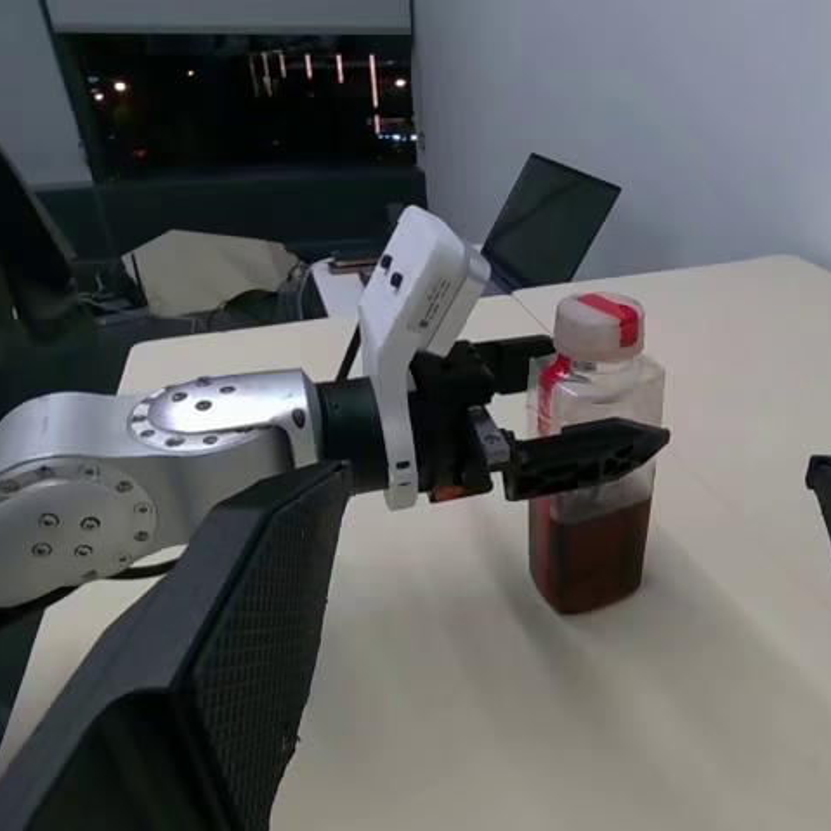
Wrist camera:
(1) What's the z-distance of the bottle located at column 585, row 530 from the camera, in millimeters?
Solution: Roughly 305 mm.
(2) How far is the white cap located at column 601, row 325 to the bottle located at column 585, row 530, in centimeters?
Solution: Straight line: 9.7 cm.
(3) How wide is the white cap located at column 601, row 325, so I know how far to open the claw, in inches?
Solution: Maybe 1.3 in.
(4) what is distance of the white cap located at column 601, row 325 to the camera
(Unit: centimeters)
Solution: 25.9 cm, roughly.
